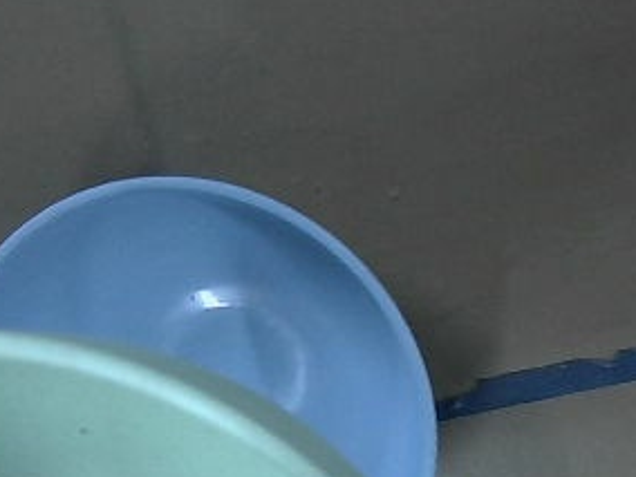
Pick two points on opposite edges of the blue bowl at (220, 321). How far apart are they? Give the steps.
Actual size ≈ 11.5 cm
Edge pixels: (24, 222), (434, 409)
Size in pixels = √((434 − 24)² + (409 − 222)²) = 451 px
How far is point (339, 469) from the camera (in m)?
0.152
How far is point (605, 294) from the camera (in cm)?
30.5
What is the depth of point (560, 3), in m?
0.287
